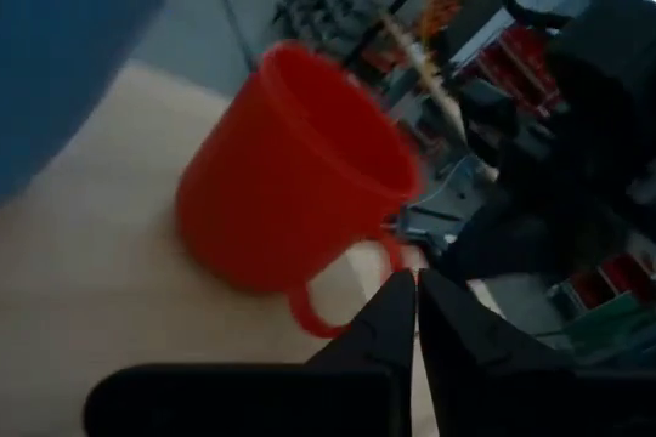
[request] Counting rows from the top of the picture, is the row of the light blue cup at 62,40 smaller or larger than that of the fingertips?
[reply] smaller
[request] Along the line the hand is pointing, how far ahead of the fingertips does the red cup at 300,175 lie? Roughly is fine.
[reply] about 0.04 metres
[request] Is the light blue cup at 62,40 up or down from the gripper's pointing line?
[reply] up
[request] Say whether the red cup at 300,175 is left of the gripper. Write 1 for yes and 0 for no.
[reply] 1
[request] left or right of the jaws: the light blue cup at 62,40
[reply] left
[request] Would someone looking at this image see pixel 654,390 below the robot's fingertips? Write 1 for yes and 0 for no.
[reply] 1
